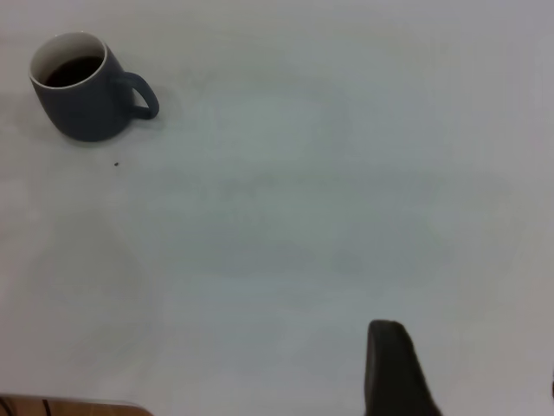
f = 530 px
Edge to edge, the grey cup at pixel (85,98) spans 91 millimetres.
